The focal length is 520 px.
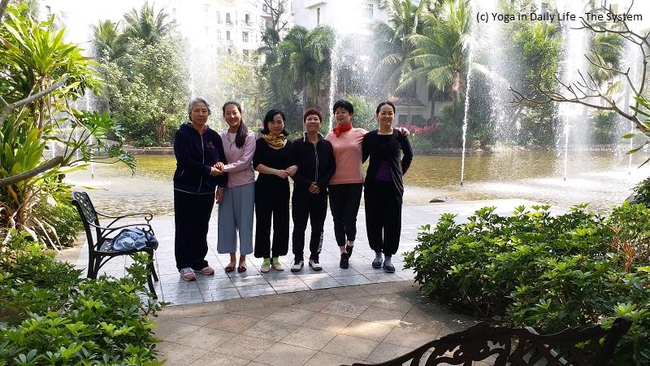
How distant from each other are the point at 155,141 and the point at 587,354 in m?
22.3

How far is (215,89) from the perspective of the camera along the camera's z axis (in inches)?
998

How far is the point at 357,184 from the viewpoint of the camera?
4.72 meters

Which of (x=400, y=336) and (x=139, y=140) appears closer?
(x=400, y=336)

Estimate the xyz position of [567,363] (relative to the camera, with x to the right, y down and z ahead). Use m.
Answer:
(0.75, 0.56, 1.61)

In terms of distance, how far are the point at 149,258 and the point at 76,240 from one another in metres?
3.25

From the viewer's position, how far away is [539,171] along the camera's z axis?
630 inches

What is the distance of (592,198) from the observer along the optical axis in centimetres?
1027

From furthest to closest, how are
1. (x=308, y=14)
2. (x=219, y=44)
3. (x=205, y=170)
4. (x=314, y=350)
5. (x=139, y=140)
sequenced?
(x=308, y=14)
(x=219, y=44)
(x=139, y=140)
(x=205, y=170)
(x=314, y=350)

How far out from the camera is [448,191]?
11328mm

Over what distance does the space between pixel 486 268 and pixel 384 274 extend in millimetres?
1299

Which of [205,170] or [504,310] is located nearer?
[504,310]

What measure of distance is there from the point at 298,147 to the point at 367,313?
1.67 m

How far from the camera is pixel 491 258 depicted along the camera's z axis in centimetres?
345

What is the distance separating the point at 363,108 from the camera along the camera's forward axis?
79.0 ft

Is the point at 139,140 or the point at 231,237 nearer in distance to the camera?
the point at 231,237

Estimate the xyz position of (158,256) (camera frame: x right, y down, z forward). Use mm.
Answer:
(-1697, 751, 5285)

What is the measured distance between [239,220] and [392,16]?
24953 millimetres

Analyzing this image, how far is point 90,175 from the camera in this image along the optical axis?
13367 mm

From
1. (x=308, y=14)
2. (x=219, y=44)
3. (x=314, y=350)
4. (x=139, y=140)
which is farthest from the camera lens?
(x=308, y=14)

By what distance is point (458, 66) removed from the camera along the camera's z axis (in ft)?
79.6

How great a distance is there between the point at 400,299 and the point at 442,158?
17.3 meters

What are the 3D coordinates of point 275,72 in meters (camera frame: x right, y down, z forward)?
(-2.65, -5.94, 27.91)
